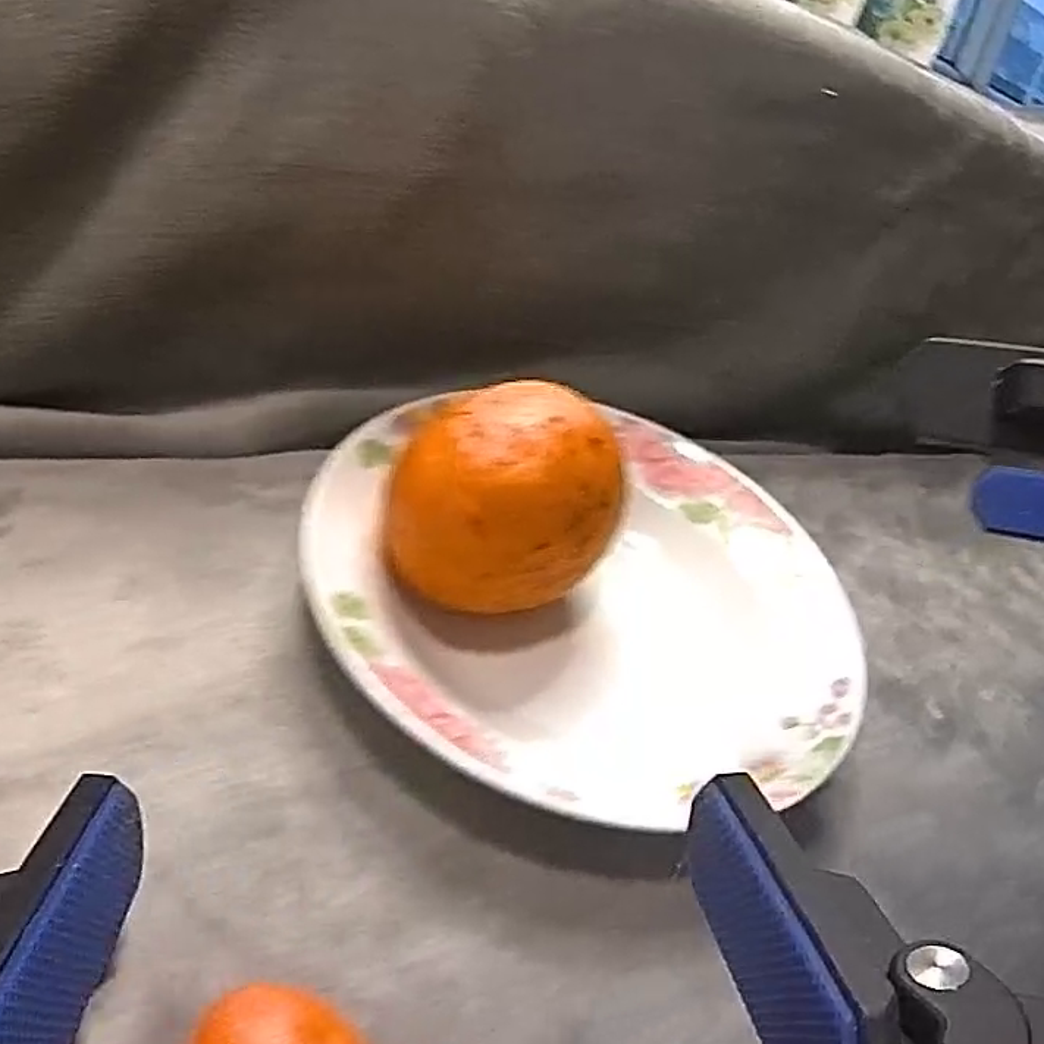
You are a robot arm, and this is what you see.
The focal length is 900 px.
In order to be centred horizontally, the grey cloth at 168,125 would have to be shifted to the right.
The way the grey cloth at 168,125 must go, vertically in the frame, to land at the white plate at 714,649 is down.
Carrying the grey cloth at 168,125 to the white plate at 714,649 means a horizontal move to the right in the frame.
To reach the large orange at 510,491, the white plate at 714,649 would have to move horizontally in the image, toward the left.
Looking at the image, the white plate at 714,649 is positioned relative to the large orange at 510,491 in this vertical direction: down.
